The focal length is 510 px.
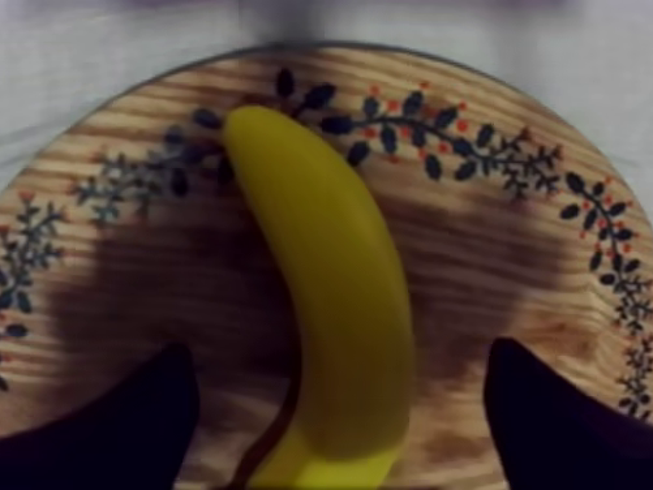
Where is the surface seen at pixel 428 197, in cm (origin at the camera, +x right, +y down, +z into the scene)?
(3.0, -1.4, 14.6)

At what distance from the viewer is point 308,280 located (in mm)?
118

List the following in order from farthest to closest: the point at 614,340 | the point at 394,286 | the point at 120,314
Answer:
the point at 614,340
the point at 120,314
the point at 394,286

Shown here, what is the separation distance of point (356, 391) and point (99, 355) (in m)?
0.082

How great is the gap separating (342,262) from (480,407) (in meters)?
0.095

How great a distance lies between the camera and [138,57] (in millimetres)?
128

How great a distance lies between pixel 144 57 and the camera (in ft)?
0.420

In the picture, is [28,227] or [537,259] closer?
[28,227]

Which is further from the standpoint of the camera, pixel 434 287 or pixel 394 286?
pixel 434 287

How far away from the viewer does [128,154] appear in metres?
0.128

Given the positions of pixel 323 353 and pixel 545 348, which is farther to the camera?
pixel 545 348

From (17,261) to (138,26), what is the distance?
0.250 ft

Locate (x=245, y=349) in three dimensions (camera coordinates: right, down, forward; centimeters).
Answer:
(-2.5, 3.3, 15.5)

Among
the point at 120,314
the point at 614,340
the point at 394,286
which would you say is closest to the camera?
the point at 394,286

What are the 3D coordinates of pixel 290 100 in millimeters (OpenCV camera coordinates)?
(-10, -38, 131)

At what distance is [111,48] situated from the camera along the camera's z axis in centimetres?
12.6

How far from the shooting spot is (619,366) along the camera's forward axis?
0.173 meters

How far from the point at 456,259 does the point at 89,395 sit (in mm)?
127

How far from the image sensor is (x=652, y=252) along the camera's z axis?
0.521 ft

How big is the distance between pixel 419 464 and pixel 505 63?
0.145 m

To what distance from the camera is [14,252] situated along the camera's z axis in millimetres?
130

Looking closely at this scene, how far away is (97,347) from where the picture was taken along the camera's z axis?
5.71 inches

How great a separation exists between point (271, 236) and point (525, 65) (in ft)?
0.316
